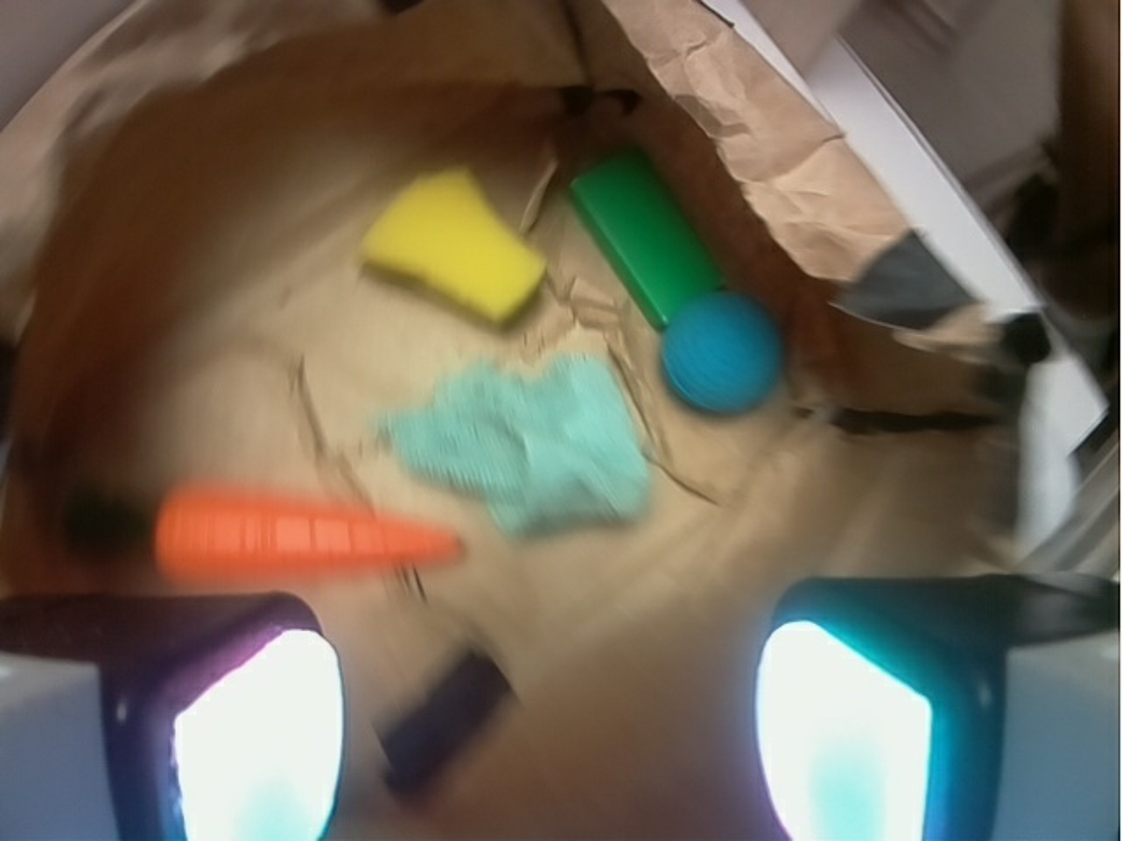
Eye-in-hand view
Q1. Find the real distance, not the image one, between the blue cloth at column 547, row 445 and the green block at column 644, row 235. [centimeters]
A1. 8.7

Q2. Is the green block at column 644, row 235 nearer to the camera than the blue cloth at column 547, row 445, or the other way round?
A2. blue cloth

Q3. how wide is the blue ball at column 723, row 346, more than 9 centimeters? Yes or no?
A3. No

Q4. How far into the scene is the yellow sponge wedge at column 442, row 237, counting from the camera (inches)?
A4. 7.5

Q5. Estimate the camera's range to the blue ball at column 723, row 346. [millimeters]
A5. 186

